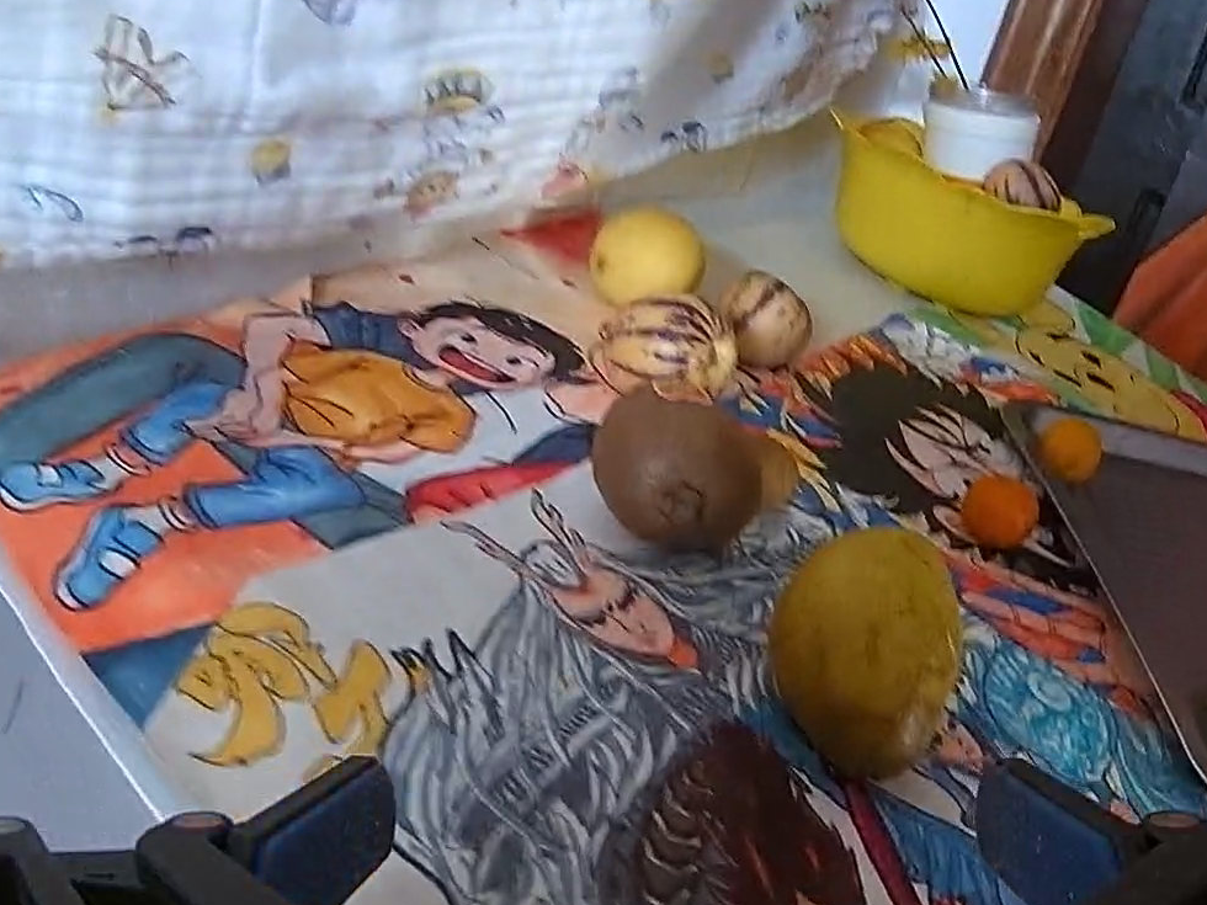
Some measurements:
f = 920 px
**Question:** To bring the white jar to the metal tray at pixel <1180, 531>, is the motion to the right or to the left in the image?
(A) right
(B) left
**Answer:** (A) right

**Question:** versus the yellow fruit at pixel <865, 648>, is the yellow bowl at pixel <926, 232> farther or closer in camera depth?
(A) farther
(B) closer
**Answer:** (A) farther

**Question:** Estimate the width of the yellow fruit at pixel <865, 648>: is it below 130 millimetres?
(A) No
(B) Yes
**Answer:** (B) Yes

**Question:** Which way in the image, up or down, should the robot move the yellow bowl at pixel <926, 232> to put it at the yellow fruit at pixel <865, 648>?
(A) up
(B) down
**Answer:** (B) down

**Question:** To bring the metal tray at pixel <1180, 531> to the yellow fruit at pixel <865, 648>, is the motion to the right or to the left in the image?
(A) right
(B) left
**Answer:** (B) left

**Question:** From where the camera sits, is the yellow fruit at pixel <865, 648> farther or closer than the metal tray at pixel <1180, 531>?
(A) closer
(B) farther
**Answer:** (A) closer

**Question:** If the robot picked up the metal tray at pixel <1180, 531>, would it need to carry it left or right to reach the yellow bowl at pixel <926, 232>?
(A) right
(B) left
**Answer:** (B) left

